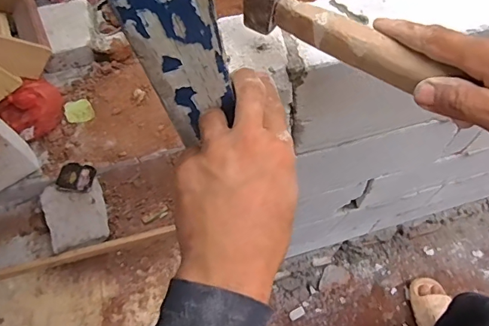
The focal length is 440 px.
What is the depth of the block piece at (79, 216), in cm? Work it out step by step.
Endpoints: (52, 184), (70, 249)
Physical size ≈ 19.8 cm
Size in pixels = √((70 − 52)² + (249 − 184)²) = 67 px
Depth = focal length × physical size / size in pixels = 440 × 19.8 / 67 = 130.0 cm
